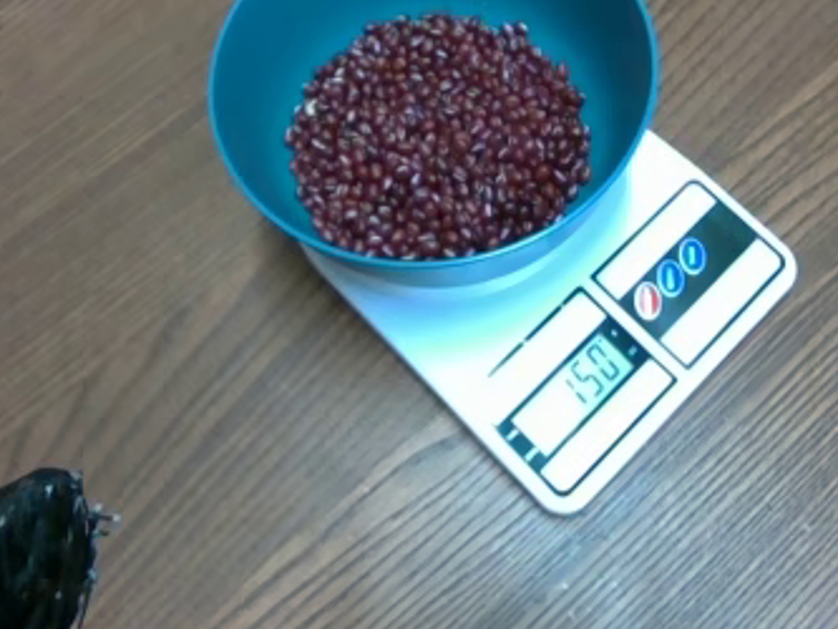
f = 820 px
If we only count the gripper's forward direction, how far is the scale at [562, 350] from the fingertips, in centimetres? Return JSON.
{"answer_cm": 20.9}
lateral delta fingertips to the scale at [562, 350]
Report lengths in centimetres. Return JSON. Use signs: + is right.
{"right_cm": 3.0}
